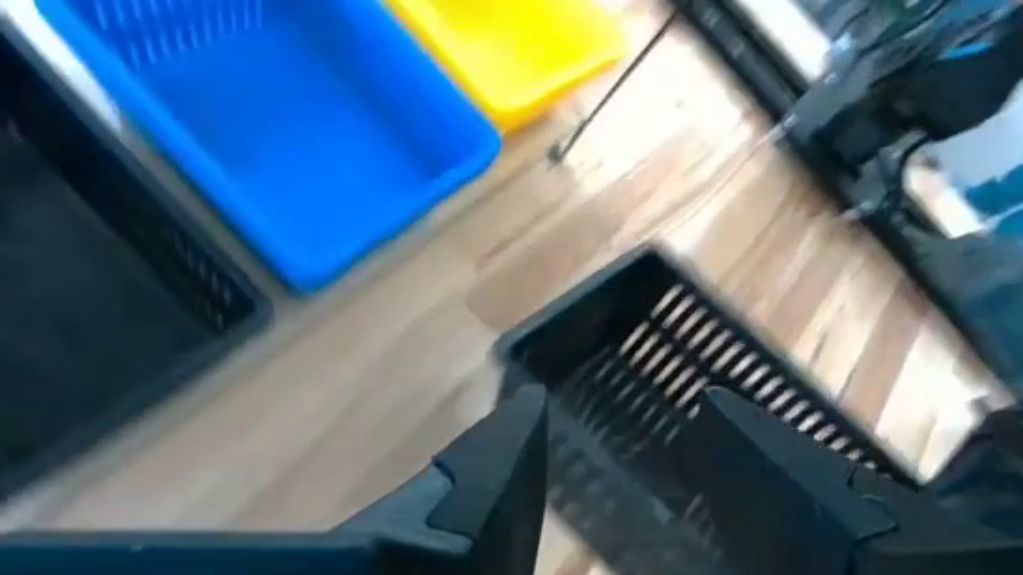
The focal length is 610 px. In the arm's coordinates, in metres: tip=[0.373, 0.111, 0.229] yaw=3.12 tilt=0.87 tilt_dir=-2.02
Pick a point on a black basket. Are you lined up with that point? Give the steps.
Black basket: at (116, 305)
Where the gripper would land if lowered vertically: (388, 525)
Offset right in the picture ≈ -0.139 m
Offset up in the picture ≈ 0.090 m
Picture right, in the arm's axes = (cos(yaw), sin(yaw)) = (cos(3.12), sin(3.12)) = (-1.000, 0.022)
Picture up, in the arm's axes = (-sin(yaw), cos(yaw)) = (-0.022, -1.000)
Move = offset right * picture right + offset up * picture up = -0.139 * (-1.000, 0.022) + 0.090 * (-0.022, -1.000) = (0.137, -0.093) m
Goal = tip + move = (0.373, 0.111) + (0.137, -0.093) = (0.510, 0.018) m
Length of the move = sqrt(0.137^2 + (-0.093)^2) = 0.166 m
Lined up (within 0.02 m)? 0.166 >= 0.02, so no
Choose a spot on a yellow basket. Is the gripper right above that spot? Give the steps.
Yellow basket: at (519, 34)
Where the gripper would land if lowered vertically: (388, 525)
Offset right in the picture ≈ 0.039 m
Offset up in the picture ≈ 0.316 m
Picture right, in the arm's axes = (cos(yaw), sin(yaw)) = (cos(3.12), sin(3.12)) = (-1.000, 0.022)
Picture up, in the arm's axes = (-sin(yaw), cos(yaw)) = (-0.022, -1.000)
Move = offset right * picture right + offset up * picture up = 0.039 * (-1.000, 0.022) + 0.316 * (-0.022, -1.000) = (-0.046, -0.315) m
Goal = tip + move = (0.373, 0.111) + (-0.046, -0.315) = (0.327, -0.204) m
Length of the move = sqrt((-0.046)^2 + (-0.315)^2) = 0.318 m
Lined up (within 0.02 m)? 0.318 >= 0.02, so no
